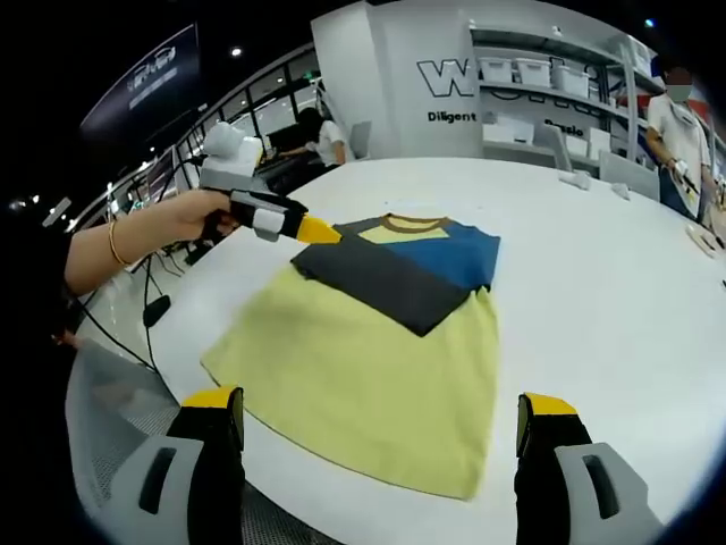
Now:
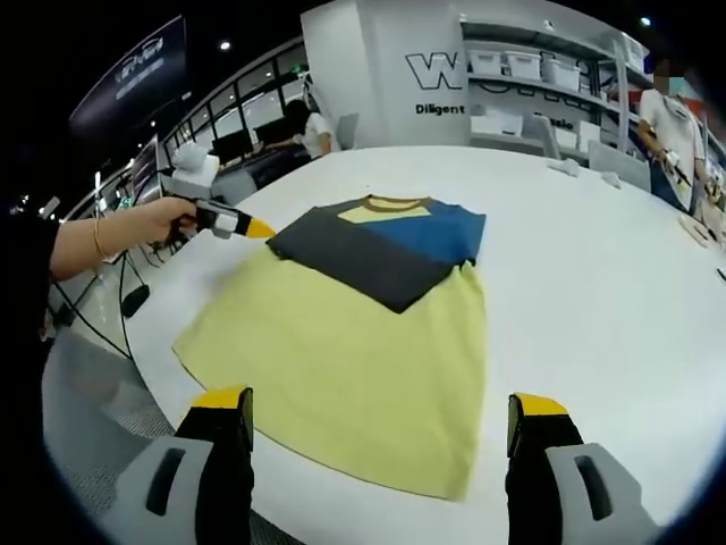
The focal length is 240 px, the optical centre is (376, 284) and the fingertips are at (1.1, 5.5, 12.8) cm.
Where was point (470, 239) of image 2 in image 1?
[485, 262]
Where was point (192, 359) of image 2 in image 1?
[223, 374]
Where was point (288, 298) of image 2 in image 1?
[316, 317]
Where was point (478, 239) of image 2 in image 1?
[493, 262]
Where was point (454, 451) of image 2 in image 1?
[468, 457]
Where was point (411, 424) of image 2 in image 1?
[430, 434]
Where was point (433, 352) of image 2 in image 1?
[451, 372]
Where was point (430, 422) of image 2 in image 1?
[446, 433]
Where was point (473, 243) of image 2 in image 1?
[488, 267]
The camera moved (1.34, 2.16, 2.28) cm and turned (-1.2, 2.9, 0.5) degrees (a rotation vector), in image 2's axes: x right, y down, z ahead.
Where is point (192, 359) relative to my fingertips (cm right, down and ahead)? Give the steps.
In image 1: (223, 374)
Lens distortion: too large to triangulate
Depth ~ 21.7 cm
Right of the camera ~ -22.3 cm
Down from the camera ~ 9.1 cm
Offset = (right, down, depth) - fingertips = (-22.3, 9.1, 21.7) - (1.1, 5.5, 12.8) = (-23.4, 3.6, 8.9) cm
Between the fingers? no
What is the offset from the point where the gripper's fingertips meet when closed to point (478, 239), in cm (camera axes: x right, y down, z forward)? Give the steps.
In image 1: (493, 262)
Lens distortion: too large to triangulate
Depth ~ 29.8 cm
Right of the camera ~ 13.7 cm
Down from the camera ~ -6.1 cm
Offset = (right, down, depth) - fingertips = (13.7, -6.1, 29.8) - (1.1, 5.5, 12.8) = (12.6, -11.6, 17.0) cm
Between the fingers? no
